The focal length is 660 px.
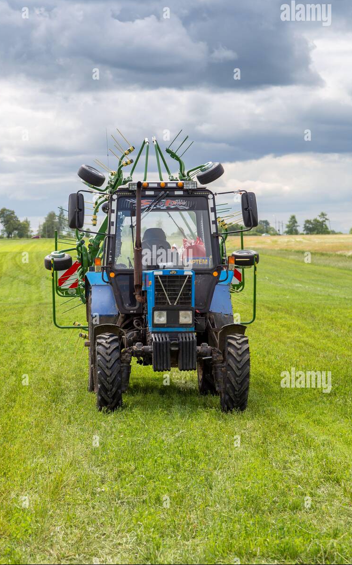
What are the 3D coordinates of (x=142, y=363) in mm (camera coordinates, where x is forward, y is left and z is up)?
(8538, 429, -1053)

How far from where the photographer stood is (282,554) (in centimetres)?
451

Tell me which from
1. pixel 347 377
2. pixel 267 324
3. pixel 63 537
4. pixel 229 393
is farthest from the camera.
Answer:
pixel 267 324

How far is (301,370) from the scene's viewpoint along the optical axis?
431 inches

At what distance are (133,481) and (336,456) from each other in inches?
80.6

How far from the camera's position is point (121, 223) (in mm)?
9019

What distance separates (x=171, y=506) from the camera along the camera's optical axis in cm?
523

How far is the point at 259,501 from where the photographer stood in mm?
5302

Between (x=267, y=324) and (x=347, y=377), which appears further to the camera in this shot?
(x=267, y=324)

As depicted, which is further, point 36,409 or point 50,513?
point 36,409

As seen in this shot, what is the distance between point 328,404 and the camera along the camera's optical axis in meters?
8.60

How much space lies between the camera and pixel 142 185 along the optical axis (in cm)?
886

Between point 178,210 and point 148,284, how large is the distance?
1255mm

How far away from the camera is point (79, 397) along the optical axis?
914 centimetres

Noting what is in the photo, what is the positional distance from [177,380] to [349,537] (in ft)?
19.1

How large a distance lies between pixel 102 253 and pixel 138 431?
116 inches

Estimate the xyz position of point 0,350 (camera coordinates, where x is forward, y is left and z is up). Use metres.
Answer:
(13.39, 3.58, -1.39)

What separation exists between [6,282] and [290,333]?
859 inches

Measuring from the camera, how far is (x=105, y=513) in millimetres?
5106

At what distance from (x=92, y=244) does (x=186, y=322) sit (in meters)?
3.39

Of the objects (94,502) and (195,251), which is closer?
(94,502)

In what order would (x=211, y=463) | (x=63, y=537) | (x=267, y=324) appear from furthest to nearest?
(x=267, y=324)
(x=211, y=463)
(x=63, y=537)

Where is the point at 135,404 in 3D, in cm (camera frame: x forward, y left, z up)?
(852, 52, -158)
